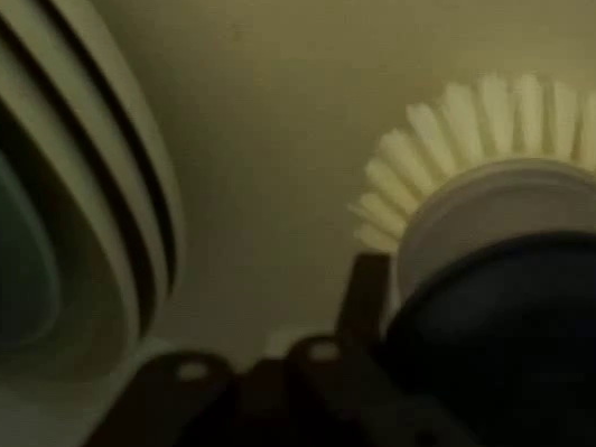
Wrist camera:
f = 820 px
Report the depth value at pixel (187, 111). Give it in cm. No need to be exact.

25 cm

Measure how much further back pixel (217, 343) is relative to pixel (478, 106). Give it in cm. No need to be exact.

18 cm

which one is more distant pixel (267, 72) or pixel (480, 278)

pixel (267, 72)

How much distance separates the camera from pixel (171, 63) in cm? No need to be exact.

24 cm

